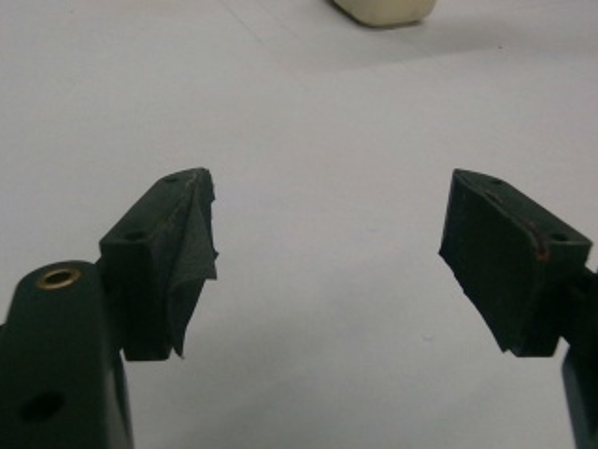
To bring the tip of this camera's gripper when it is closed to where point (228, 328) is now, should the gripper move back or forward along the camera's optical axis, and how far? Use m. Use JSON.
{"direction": "forward", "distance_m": 0.040}

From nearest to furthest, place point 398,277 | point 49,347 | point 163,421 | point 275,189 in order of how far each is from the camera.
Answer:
point 49,347, point 163,421, point 398,277, point 275,189

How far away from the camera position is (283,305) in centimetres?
15.6

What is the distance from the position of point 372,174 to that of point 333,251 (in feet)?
0.190

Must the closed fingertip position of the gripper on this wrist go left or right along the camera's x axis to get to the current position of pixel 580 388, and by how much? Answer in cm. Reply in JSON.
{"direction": "right", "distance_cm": 4.2}

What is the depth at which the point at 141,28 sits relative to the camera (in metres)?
0.279

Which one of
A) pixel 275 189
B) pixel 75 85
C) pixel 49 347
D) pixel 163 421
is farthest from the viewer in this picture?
pixel 75 85

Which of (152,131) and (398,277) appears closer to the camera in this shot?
(398,277)

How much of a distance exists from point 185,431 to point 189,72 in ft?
0.676

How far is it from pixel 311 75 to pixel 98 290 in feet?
0.759

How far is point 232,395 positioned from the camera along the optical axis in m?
0.132

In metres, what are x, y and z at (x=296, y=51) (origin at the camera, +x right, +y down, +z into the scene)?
(-0.002, -0.123, 0.289)

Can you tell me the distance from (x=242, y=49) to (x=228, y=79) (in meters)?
0.040

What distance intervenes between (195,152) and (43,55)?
12.5 centimetres

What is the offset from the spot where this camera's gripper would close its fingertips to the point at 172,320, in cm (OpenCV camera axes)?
(-3.3, 2.4, -2.4)

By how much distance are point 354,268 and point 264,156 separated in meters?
0.078

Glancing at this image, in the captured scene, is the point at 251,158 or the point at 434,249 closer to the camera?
the point at 434,249

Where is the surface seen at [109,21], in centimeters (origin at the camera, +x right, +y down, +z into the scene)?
(-13.0, -14.0, 28.1)

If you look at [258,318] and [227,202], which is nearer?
[258,318]

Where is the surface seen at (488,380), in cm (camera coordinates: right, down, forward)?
(7.0, 5.7, 14.7)

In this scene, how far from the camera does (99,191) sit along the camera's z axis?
7.12 inches

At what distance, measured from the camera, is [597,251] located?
0.198m

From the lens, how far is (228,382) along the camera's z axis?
13.5cm

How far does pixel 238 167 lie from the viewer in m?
0.203

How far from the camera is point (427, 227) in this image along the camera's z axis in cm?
19.3

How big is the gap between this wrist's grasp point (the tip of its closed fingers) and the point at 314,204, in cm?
8.6

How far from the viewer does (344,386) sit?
0.456ft
